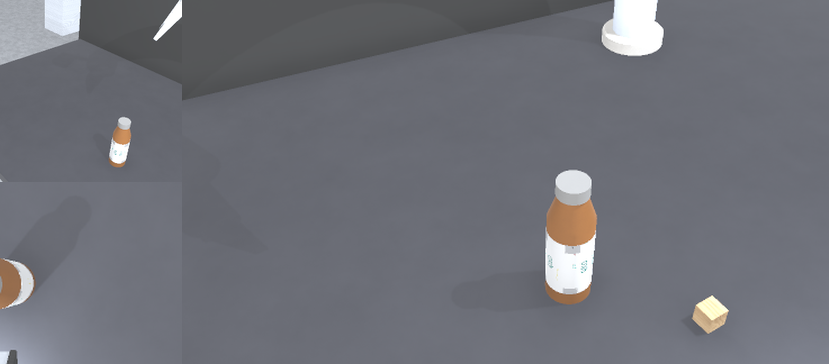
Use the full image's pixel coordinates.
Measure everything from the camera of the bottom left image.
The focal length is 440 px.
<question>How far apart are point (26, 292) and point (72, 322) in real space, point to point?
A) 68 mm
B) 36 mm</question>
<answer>A) 68 mm</answer>
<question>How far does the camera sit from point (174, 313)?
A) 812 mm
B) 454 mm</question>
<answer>B) 454 mm</answer>
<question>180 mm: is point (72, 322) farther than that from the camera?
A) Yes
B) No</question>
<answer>A) Yes</answer>
